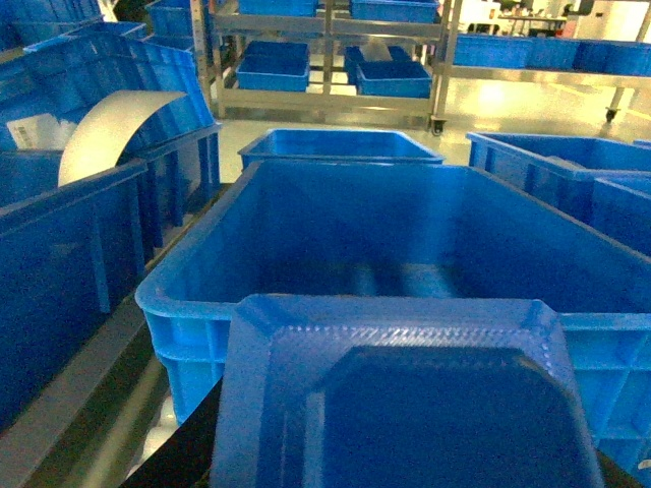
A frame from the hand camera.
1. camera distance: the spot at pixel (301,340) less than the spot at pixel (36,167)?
Yes.
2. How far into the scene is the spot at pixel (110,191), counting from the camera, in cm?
46.4 cm.
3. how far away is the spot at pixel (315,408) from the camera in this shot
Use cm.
6.3 cm.
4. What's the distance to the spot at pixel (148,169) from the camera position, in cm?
59.4 cm.
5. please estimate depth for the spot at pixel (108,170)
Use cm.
46.4 cm.
